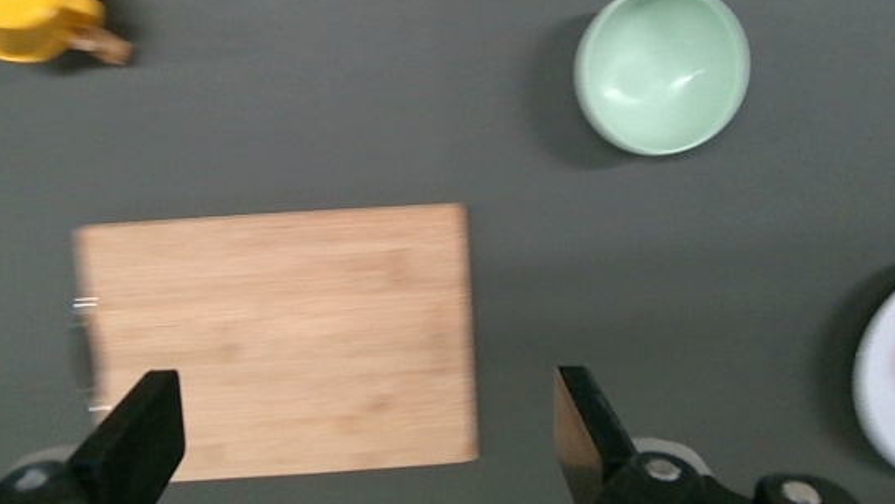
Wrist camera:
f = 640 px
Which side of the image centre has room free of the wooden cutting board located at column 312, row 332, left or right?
Right.

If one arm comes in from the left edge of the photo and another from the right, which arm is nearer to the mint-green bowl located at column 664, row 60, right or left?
Right.

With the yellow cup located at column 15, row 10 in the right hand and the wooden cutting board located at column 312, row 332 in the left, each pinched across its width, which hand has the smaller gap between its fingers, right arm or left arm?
Right arm.

